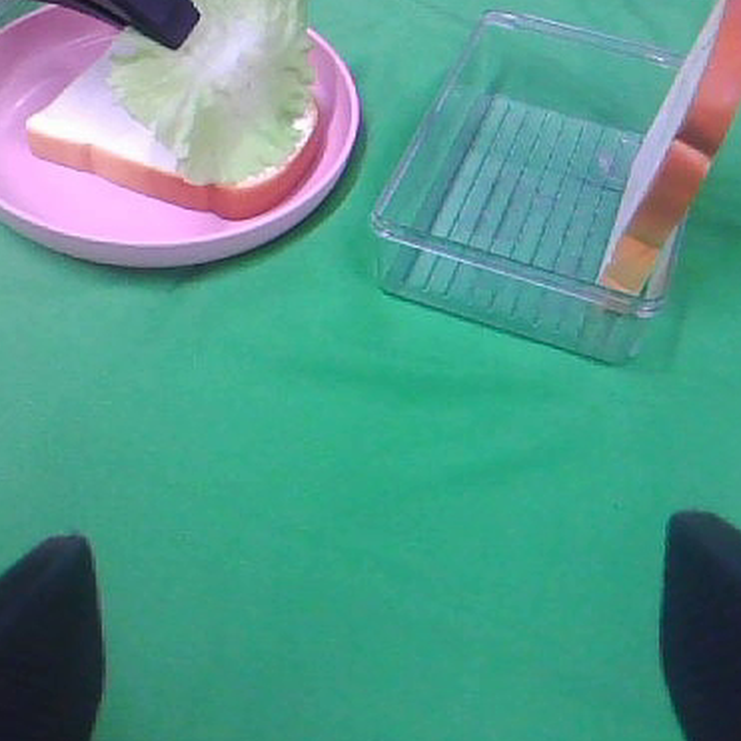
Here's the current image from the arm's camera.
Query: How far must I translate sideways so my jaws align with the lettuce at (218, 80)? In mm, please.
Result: left 62 mm
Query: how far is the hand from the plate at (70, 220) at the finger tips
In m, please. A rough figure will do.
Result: approx. 0.40 m
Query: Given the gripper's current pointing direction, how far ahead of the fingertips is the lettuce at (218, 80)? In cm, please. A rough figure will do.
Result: approx. 38 cm
